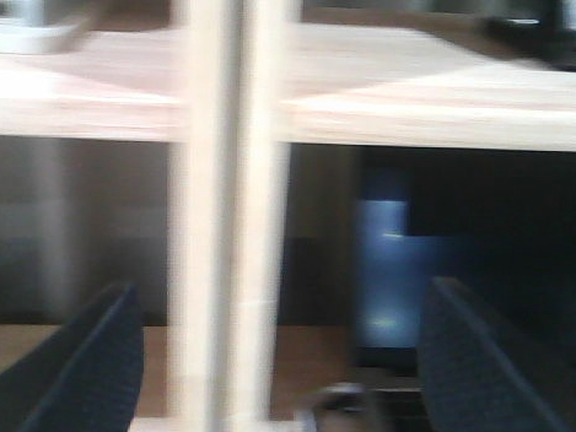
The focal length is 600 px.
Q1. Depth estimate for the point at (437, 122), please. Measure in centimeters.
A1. 26.3 cm.

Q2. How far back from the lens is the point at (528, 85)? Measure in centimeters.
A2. 30.4 cm.

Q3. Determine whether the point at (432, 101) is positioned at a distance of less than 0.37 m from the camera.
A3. Yes.

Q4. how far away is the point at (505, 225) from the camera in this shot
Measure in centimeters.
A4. 59.8 cm.

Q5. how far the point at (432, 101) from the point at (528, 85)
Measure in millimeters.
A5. 68 mm.

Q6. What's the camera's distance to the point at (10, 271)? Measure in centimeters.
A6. 69.7 cm.

